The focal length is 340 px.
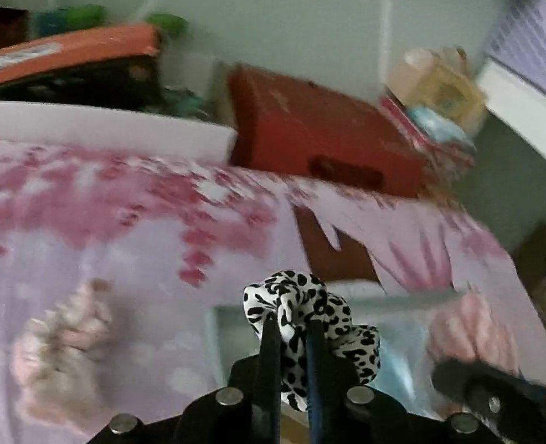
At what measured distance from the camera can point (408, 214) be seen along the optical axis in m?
0.458

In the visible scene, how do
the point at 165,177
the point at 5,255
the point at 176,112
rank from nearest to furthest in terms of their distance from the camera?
the point at 5,255
the point at 165,177
the point at 176,112

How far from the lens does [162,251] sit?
0.870 feet

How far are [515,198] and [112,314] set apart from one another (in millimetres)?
1463

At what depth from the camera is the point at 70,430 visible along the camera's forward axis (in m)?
0.140

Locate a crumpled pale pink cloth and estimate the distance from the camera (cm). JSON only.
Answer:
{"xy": [67, 350], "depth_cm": 15.3}

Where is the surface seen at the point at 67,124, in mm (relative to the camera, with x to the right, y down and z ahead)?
(-229, -111, 320)

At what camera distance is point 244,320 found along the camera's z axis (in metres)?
0.230

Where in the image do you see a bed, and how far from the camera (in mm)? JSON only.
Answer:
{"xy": [11, 249], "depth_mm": 206}

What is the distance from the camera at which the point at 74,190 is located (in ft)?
0.904

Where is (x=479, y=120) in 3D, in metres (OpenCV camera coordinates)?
(0.501, -0.257, 0.700)

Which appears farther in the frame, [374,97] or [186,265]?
[374,97]

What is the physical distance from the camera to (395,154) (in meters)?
0.539

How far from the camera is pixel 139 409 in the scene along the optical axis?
0.551 feet

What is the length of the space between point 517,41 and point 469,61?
0.143 meters

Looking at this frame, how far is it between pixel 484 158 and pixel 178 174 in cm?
101.7

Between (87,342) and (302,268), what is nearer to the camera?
(87,342)

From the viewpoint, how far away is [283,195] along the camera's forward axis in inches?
15.20

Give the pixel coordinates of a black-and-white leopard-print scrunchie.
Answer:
(308, 314)

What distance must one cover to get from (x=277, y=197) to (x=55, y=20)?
0.494 m

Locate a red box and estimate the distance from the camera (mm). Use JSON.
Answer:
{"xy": [317, 127], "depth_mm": 476}
